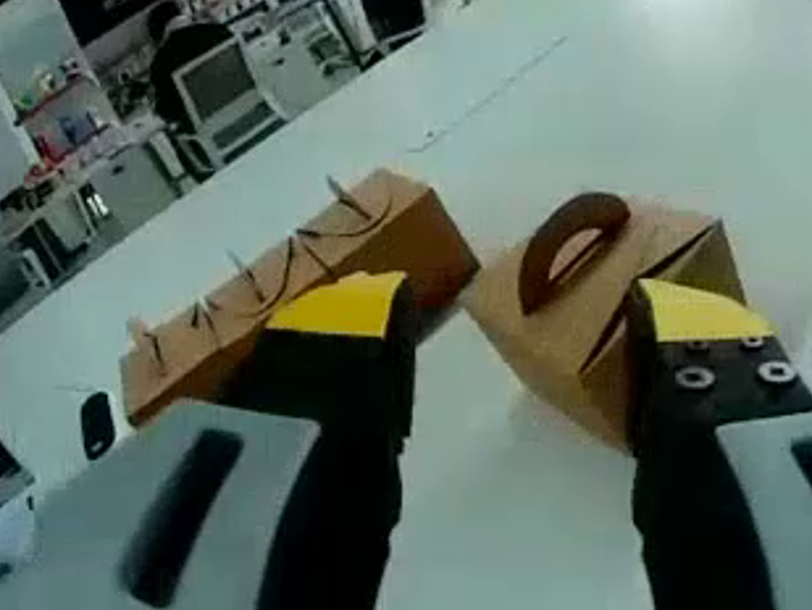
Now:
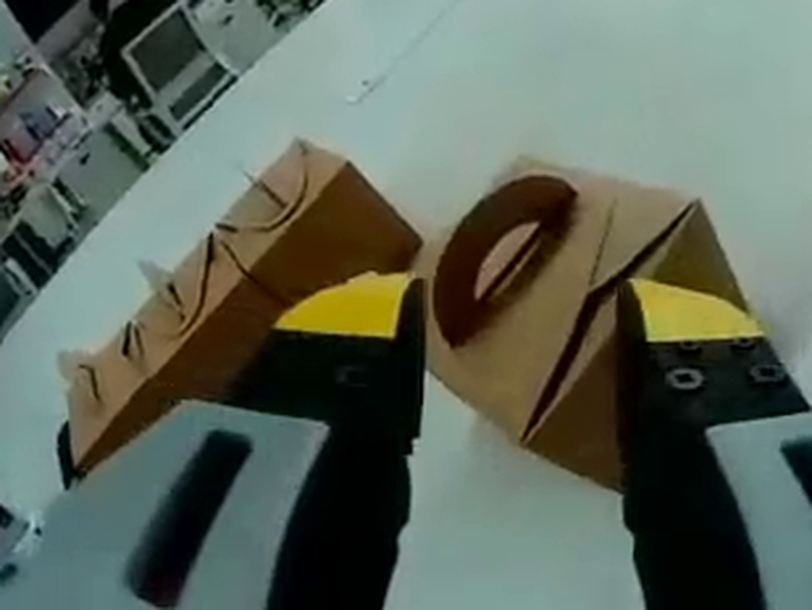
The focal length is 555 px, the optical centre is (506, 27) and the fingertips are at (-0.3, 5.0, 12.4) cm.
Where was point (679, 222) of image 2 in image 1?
[701, 237]
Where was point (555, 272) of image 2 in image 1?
[608, 268]
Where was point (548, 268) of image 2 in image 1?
[603, 265]
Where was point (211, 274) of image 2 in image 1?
[293, 267]
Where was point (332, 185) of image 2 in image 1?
[414, 206]
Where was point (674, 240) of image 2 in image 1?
[695, 251]
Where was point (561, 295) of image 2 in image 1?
[612, 281]
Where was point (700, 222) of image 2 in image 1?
[719, 238]
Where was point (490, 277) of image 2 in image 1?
[561, 264]
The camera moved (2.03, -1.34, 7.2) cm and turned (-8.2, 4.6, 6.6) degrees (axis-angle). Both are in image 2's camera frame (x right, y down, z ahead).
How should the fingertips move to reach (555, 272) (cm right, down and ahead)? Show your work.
Match in image 1: (608, 268)
Lens distortion: large, but it has little effect on this depth
Corrected for the turn = (608, 268) rotated by (8.2, -4.6, -6.6) degrees = (580, 166)
Parallax in y = 166 - 272 = -106 px
Pixels from centre = 166 - 27 = 139 px
Depth = (focal length * move down - pixels from centre * move ahead) / parallax = (555 * (-1.34) - 139 * 7.2) / (-106) = (-743.7 - 1000.8) / (-106) = -1744.5 / (-106) = 16.5 cm
Right of the camera ~ 1.6 cm
Down from the camera ~ 7.8 cm
From the fingertips = (right, down, depth) - fingertips = (1.6, 7.8, 16.5) - (-0.3, 5.0, 12.4) = (1.9, 2.8, 4.1) cm
Between the fingers? no
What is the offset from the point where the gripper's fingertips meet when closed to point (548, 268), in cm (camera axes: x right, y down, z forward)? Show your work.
Match in image 1: (603, 265)
Lens distortion: large, but it has little effect on this depth
Corrected for the turn = (603, 265) rotated by (8.2, -4.6, -6.6) degrees = (575, 164)
Parallax in y = 164 - 268 = -104 px
Pixels from centre = 164 - 27 = 137 px
Depth = (focal length * move down - pixels from centre * move ahead) / parallax = (555 * (-1.34) - 137 * 7.2) / (-104) = (-743.7 - 986.4) / (-104) = -1730.1 / (-104) = 16.6 cm
Right of the camera ~ 1.4 cm
Down from the camera ~ 7.7 cm
From the fingertips = (right, down, depth) - fingertips = (1.4, 7.7, 16.6) - (-0.3, 5.0, 12.4) = (1.7, 2.7, 4.2) cm
Between the fingers? no
